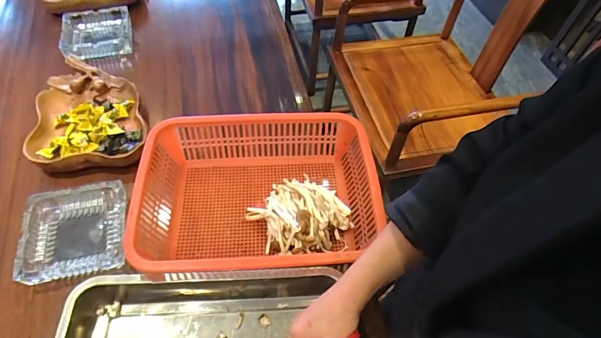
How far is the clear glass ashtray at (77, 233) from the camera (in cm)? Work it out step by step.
Endpoints: (14, 260), (125, 261)
Real size ≈ 18.0 cm
Apparent size = √((125 − 14)² + (261 − 260)²) = 111 px
Focal length ≈ 370 px
Distance from the camera = focal length × real size ÷ apparent size = 370 × 18.0 ÷ 111 = 60.0 cm
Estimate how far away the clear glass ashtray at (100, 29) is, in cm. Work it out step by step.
Endpoints: (59, 38), (132, 29)
Real size ≈ 17.7 cm
Apparent size = √((132 − 59)² + (38 − 29)²) = 74 px
Distance from the camera = focal length × real size ÷ apparent size = 370 × 17.7 ÷ 74 = 88.5 cm
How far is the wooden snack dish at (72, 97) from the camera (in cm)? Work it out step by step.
Endpoints: (28, 135), (147, 135)
Real size ≈ 24.1 cm
Apparent size = 147 − 28 = 119 px
Distance from the camera = focal length × real size ÷ apparent size = 370 × 24.1 ÷ 119 = 74.9 cm
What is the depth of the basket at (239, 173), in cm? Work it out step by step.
Endpoints: (129, 201), (381, 191)
Real size ≈ 41.4 cm
Apparent size = √((381 − 129)² + (201 − 191)²) = 252 px
Distance from the camera = focal length × real size ÷ apparent size = 370 × 41.4 ÷ 252 = 60.8 cm
